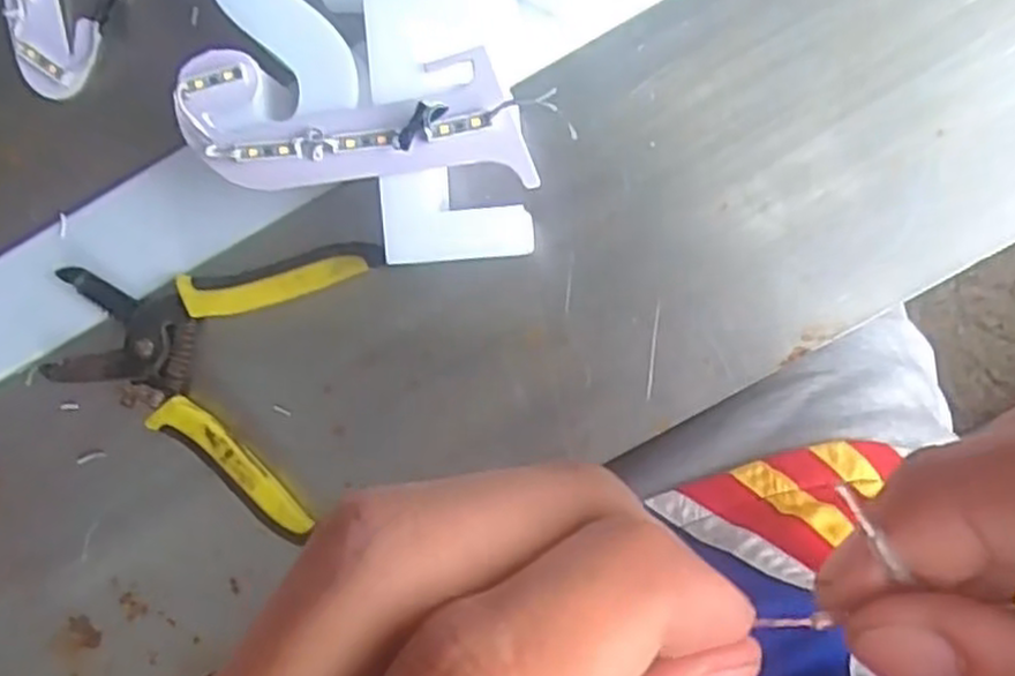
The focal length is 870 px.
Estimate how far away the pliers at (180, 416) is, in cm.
38.8
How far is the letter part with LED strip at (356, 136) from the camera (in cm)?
32.8
